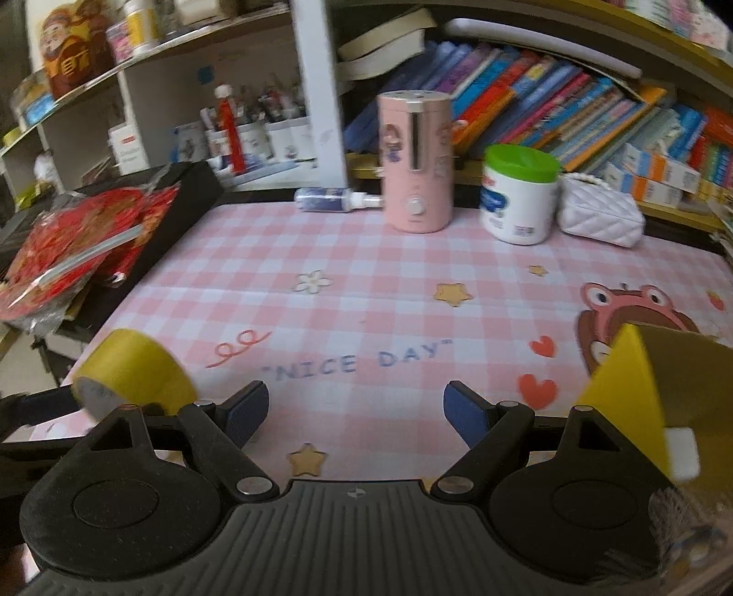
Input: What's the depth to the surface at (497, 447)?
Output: 6.9 cm.
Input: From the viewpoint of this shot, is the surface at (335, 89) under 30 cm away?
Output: No.
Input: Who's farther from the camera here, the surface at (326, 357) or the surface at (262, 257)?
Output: The surface at (262, 257).
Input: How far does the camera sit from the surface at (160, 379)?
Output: 17.6 cm.
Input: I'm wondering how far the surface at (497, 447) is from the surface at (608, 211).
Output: 42.1 cm.
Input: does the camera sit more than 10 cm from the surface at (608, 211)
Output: Yes.
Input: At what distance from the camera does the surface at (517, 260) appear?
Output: 35.7 cm.
